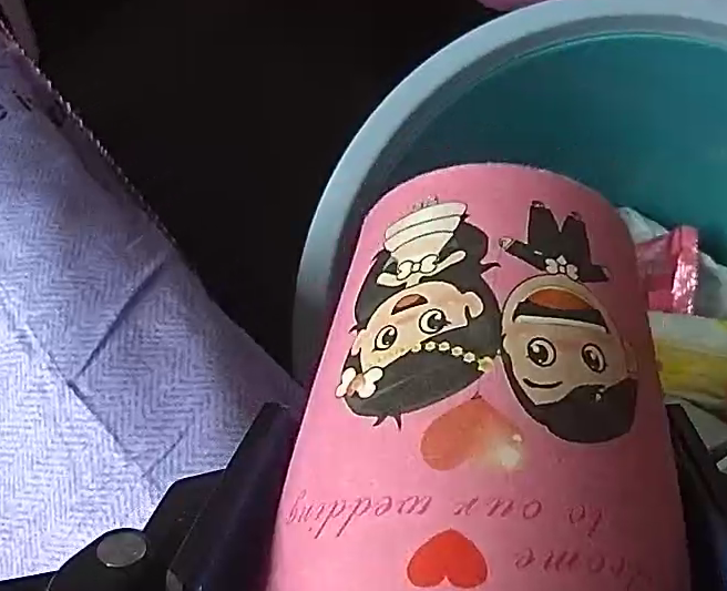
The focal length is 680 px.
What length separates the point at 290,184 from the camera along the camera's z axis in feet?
2.514

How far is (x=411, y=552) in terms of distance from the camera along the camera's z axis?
2.79 inches

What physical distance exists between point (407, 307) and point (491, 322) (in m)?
0.012

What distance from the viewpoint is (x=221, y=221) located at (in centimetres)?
76.9

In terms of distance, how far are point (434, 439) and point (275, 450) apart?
0.030m

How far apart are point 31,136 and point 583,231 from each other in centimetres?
16.4

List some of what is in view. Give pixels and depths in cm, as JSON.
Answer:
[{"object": "teal trash bin", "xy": [575, 82], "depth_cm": 24.2}, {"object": "pink paper cup", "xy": [487, 472], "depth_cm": 7.5}]

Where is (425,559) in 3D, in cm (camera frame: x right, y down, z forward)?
(0.6, 2.9, 7.0)

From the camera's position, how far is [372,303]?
3.83 inches

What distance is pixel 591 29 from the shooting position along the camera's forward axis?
21.7 centimetres

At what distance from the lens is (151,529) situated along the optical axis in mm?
84

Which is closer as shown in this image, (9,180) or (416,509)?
(416,509)

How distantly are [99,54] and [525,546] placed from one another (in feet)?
3.128

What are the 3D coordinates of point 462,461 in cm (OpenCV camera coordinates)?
(1.1, 1.9, 7.6)

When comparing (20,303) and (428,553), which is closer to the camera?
(428,553)

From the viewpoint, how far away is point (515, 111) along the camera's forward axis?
24.8 centimetres

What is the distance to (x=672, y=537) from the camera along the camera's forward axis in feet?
0.255

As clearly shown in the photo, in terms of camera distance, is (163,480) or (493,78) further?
(493,78)
